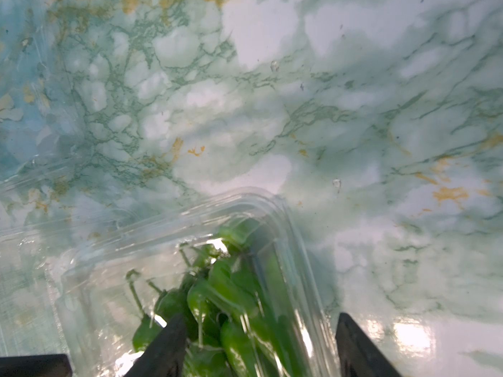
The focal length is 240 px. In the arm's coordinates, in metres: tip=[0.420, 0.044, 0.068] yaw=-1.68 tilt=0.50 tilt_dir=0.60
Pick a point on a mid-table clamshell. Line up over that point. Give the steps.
Mid-table clamshell: pixel (91, 308)
Where the gripper would land: (283, 271)
Error right in the image ≈ -0.175 m
Error up in the image ≈ -0.058 m
Image right, in the arm's axes = (cos(yaw), sin(yaw)) = (cos(-1.68), sin(-1.68)) = (-0.109, -0.994)
Image up, in the arm's axes = (-sin(yaw), cos(yaw)) = (0.994, -0.109)
Move = error right × image right + error up × image up = -0.175 × (-0.109, -0.994) + (-0.058) × (0.994, -0.109) = (-0.039, 0.180) m
New position = tip + move = (0.420, 0.044) + (-0.039, 0.180) = (0.381, 0.224) m
Length of the move = √((-0.039)² + 0.180²) = 0.184 m
Already lined up (within 0.02 m)? 0.184 ≥ 0.02, so no
